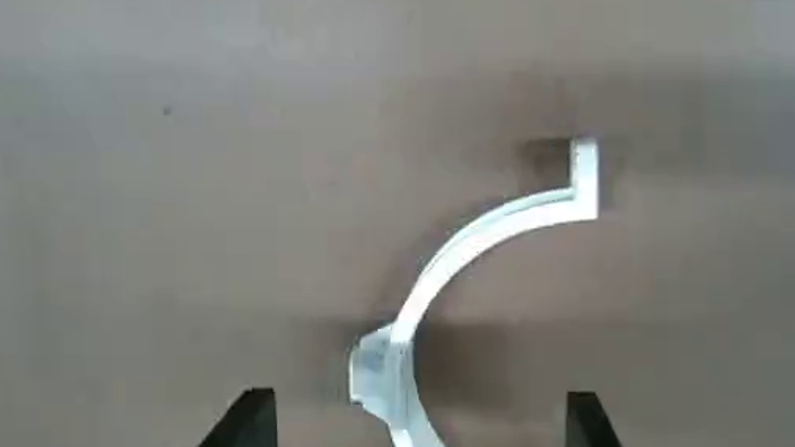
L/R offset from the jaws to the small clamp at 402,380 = 0.9 cm to the left.
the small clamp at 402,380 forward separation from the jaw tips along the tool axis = 3.1 cm.
